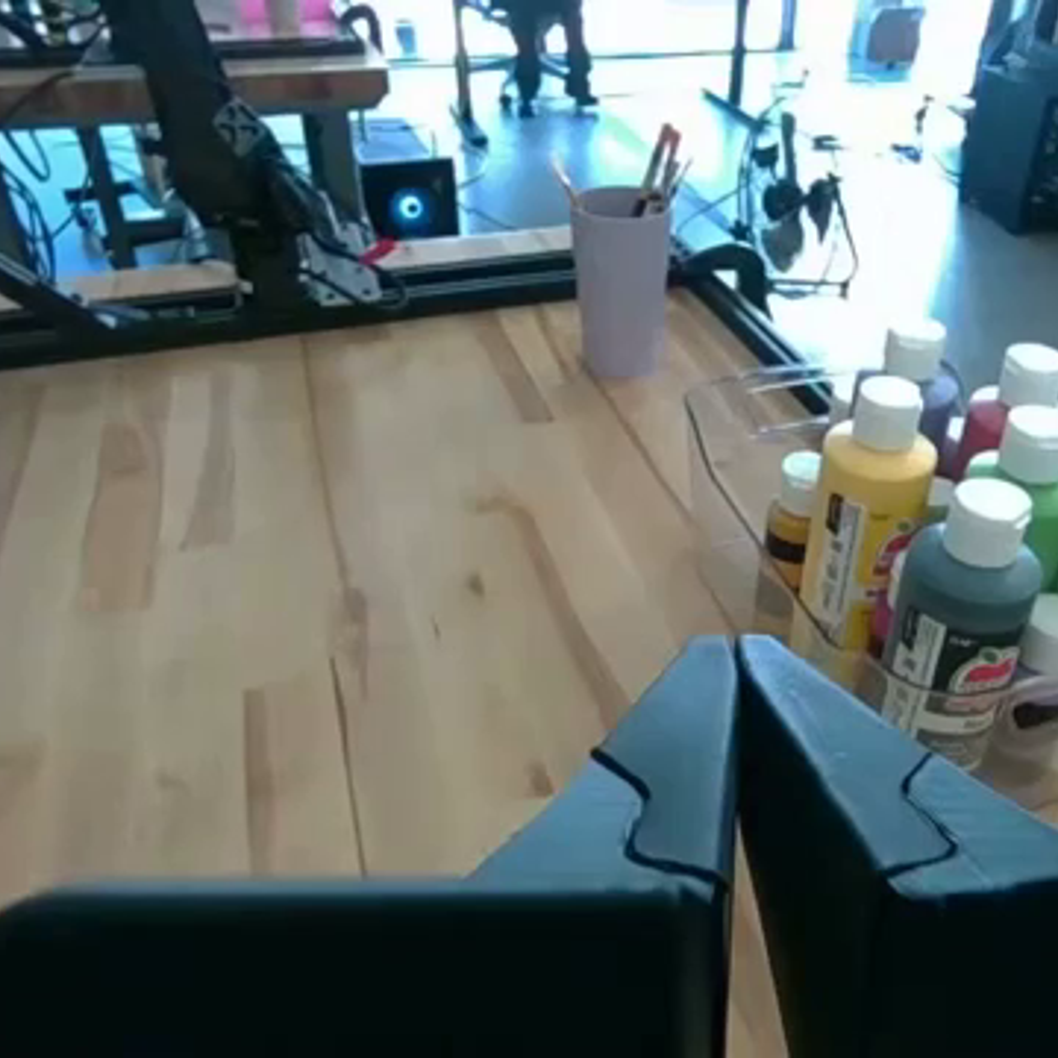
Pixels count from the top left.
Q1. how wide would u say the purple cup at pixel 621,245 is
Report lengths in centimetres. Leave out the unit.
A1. 6.6

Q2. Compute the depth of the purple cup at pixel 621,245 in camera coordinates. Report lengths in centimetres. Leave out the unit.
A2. 68.4

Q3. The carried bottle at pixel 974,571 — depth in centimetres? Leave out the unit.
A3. 34.1

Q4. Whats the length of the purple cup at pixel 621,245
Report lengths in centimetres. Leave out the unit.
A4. 14.3

